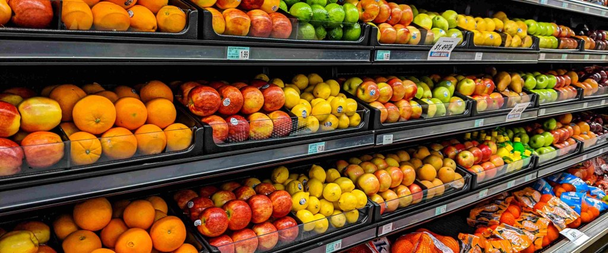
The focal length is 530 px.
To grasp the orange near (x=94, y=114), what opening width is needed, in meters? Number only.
0.078

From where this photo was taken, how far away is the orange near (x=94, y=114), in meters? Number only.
0.978

